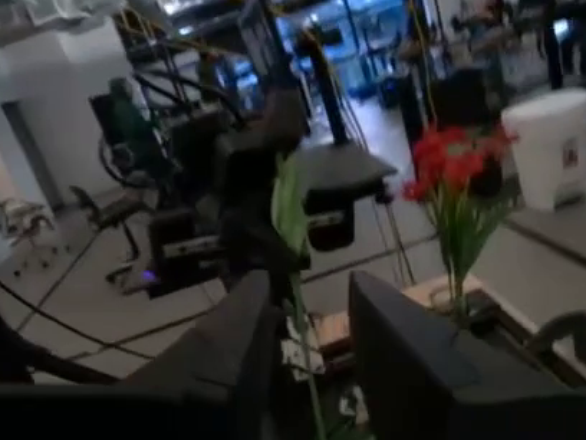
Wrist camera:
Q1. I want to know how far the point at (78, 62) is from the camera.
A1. 547.2 centimetres

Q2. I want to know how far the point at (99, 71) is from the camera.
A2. 552.7 centimetres

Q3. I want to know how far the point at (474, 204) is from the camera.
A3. 53.8 centimetres

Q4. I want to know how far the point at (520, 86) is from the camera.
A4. 479.6 centimetres

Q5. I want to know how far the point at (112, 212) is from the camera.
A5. 367.3 centimetres

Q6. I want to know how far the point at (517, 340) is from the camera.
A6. 70.1 centimetres

